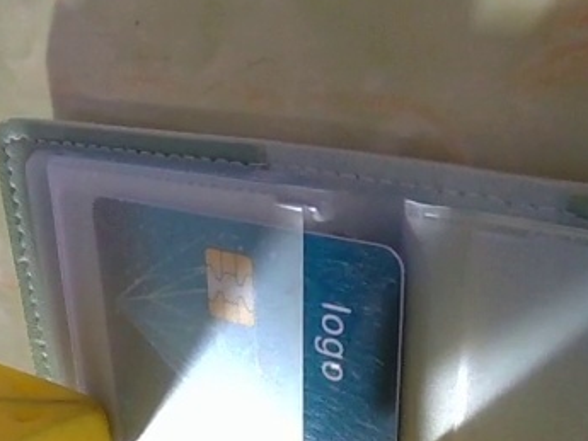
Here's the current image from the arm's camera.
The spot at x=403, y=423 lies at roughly 9.4 cm from the camera.
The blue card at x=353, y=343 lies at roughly 9.3 cm from the camera.
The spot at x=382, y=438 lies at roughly 9.4 cm from the camera.
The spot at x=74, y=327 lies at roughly 12.9 cm from the camera.
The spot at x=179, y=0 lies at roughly 10.3 cm from the camera.
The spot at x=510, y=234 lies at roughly 7.9 cm from the camera.
